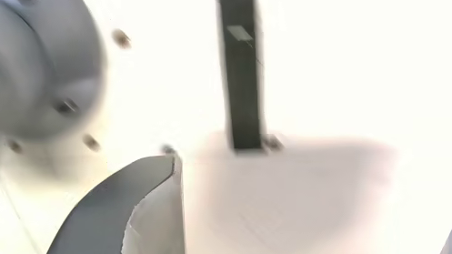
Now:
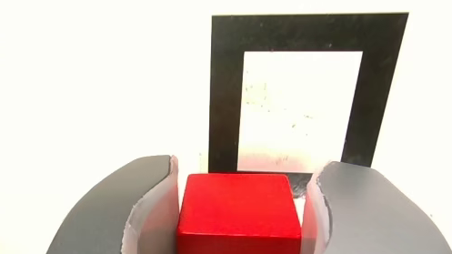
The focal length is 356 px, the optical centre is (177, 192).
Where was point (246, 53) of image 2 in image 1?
out of view
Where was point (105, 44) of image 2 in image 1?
out of view
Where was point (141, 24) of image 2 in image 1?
out of view
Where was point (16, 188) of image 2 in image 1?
[324, 145]
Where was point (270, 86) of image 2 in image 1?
out of view
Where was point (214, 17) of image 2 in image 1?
out of view
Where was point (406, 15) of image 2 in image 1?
out of view
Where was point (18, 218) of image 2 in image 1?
[314, 182]
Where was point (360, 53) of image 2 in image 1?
out of view
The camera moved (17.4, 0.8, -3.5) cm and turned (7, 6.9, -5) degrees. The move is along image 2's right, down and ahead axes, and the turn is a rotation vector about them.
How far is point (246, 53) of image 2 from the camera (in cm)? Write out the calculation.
In image 1: out of view, so can't triangulate
Depth ≈ 19.1 cm
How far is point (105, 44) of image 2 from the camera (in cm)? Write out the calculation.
In image 1: out of view, so can't triangulate
Depth ≈ 19.8 cm
